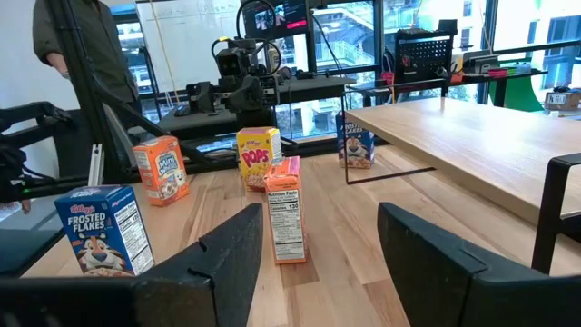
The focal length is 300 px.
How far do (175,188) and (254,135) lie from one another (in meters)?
0.20

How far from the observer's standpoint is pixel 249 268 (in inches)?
3.38

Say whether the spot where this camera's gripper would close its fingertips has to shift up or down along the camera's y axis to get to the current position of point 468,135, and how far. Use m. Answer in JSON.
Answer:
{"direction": "up", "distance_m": 0.049}

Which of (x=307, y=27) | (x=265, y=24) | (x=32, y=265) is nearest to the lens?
(x=32, y=265)

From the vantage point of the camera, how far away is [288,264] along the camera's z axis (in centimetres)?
37.9

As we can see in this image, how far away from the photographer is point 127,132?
2.411 ft

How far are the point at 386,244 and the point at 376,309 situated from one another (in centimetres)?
24.2

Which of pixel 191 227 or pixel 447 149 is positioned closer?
pixel 447 149

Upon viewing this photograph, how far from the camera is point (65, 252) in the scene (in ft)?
1.51

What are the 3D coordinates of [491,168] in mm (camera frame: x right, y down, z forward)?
(159, 4, 238)

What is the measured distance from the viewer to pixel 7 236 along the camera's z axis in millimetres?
526

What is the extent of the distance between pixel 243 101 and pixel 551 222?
454mm

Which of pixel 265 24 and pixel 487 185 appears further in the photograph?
pixel 265 24

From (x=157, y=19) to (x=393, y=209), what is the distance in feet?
8.75

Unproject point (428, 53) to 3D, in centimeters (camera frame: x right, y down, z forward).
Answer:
(102.9, -85.5, 226.5)

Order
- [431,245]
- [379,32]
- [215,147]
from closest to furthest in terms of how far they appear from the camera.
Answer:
1. [431,245]
2. [215,147]
3. [379,32]

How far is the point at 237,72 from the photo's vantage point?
57.4 cm

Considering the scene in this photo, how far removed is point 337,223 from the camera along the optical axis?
0.46 metres

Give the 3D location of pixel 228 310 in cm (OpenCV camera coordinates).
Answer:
(-1.6, 3.5, 7.0)

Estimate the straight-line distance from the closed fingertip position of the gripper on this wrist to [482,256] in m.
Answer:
0.05

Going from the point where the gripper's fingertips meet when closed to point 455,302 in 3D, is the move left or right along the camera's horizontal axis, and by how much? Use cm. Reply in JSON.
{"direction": "right", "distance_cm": 2.3}

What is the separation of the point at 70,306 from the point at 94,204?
0.36 m

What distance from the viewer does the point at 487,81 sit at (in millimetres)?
2568

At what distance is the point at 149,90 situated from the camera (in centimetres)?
247.7

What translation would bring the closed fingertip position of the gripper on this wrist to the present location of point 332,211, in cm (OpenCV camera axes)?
(5.1, 6.1, 38.6)

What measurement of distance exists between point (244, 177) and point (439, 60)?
225.7cm

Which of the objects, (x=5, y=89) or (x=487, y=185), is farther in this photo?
(x=5, y=89)
